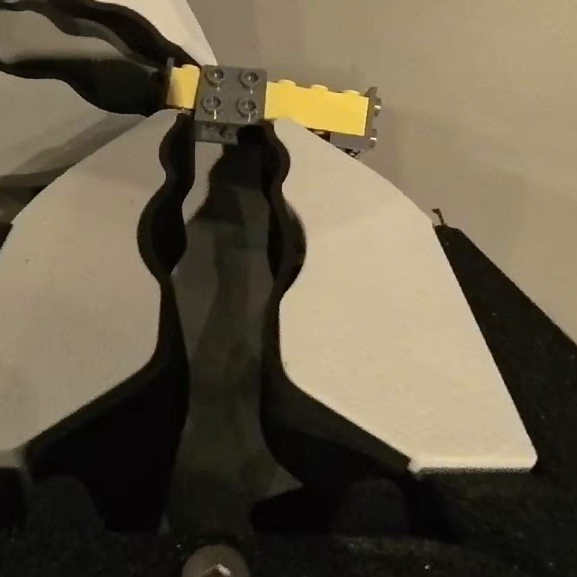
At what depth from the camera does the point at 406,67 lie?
0.165m

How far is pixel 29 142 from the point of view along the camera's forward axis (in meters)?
0.115

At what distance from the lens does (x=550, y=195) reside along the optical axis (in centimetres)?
16.8

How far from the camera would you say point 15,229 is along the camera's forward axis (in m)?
0.088

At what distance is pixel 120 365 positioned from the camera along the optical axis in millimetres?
73

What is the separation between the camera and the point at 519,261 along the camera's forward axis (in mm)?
166
